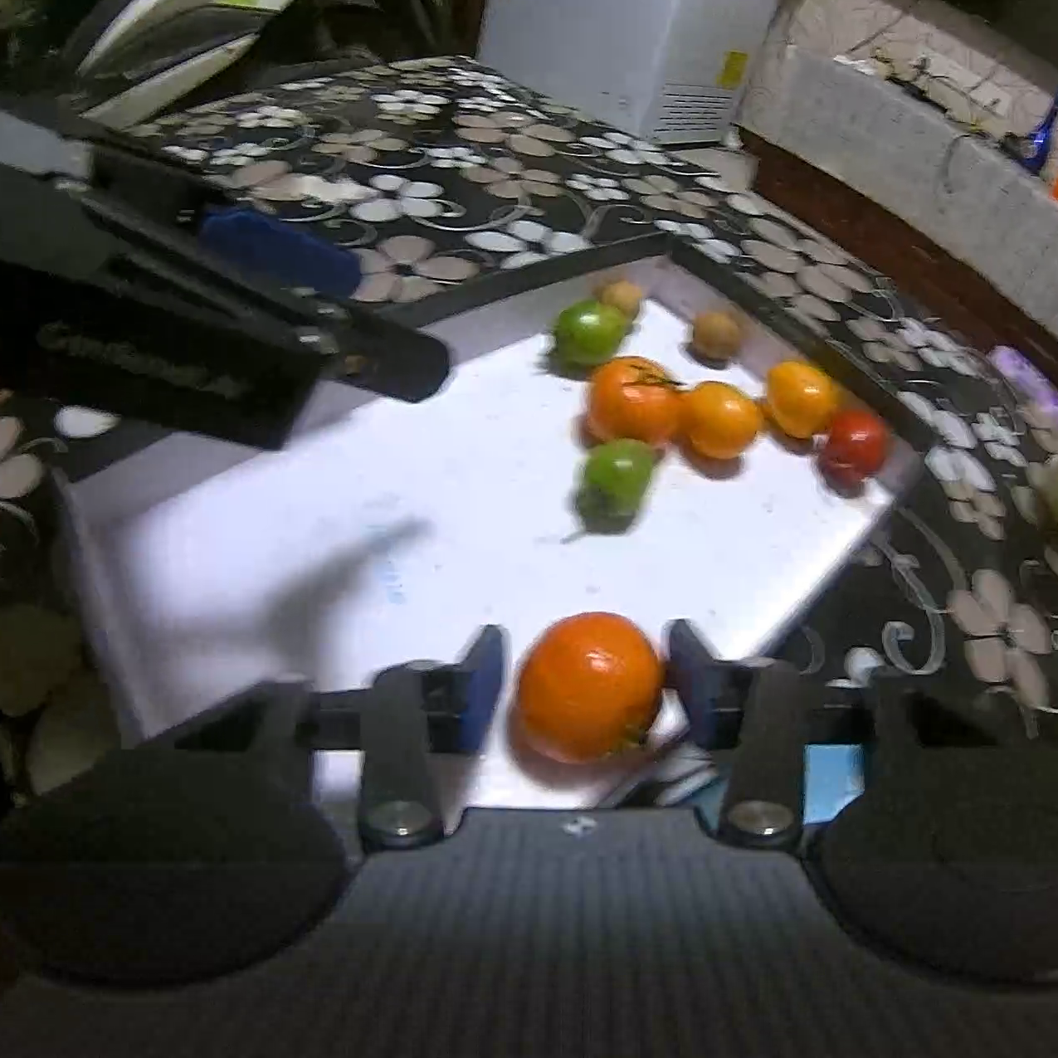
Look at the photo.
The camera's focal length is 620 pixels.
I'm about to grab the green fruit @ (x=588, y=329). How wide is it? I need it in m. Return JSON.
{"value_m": 0.029}
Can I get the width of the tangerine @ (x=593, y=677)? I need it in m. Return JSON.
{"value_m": 0.033}
